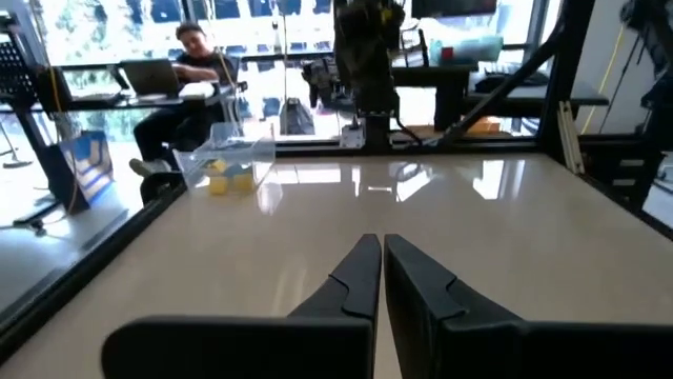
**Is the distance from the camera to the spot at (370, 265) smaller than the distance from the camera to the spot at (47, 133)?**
Yep

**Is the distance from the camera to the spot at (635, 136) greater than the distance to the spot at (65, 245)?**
Nope

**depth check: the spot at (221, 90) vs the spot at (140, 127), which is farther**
The spot at (140, 127)

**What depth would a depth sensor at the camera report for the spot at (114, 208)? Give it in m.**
2.45 meters

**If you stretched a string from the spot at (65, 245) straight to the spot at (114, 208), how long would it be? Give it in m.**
0.46 meters

